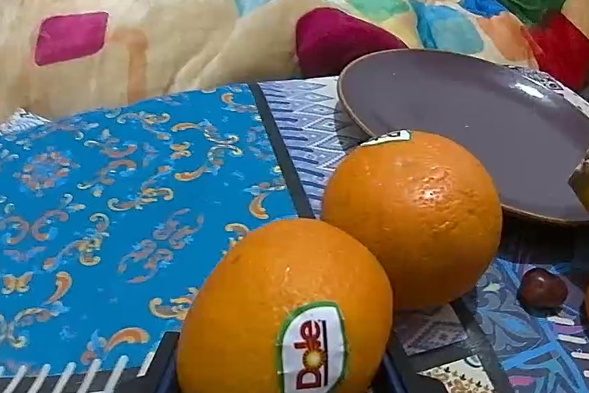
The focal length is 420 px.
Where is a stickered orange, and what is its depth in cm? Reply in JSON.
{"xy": [284, 333], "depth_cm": 8.5}
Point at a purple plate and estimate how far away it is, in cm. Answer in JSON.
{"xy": [472, 115], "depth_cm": 25.6}
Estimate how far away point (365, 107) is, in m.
0.230
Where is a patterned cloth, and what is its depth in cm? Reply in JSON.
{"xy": [22, 231], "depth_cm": 17.4}
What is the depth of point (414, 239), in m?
0.123
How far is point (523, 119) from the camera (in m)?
0.254
